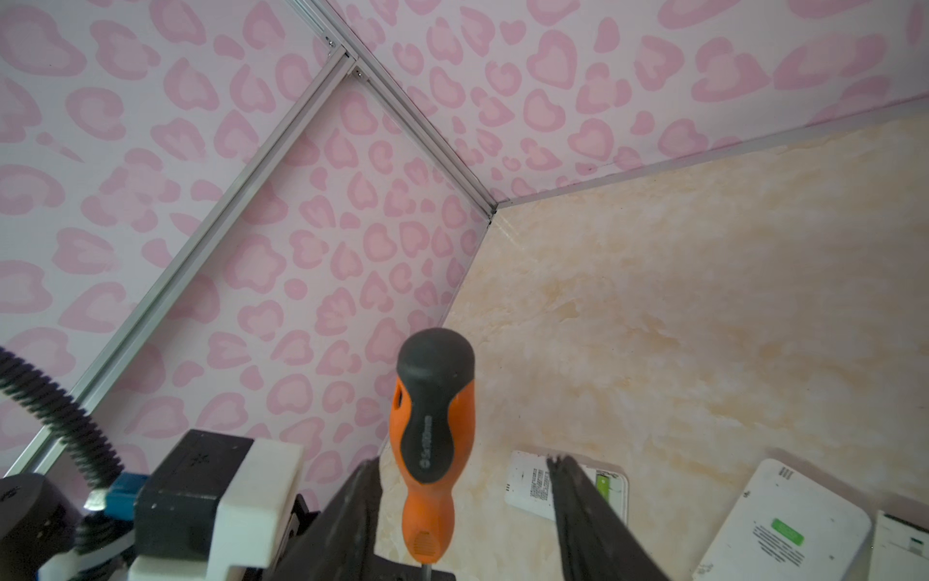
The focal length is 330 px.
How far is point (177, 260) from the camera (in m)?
0.432
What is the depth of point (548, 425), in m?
0.391
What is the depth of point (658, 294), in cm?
37.9
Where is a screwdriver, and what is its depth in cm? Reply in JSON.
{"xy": [433, 396], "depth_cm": 10.1}
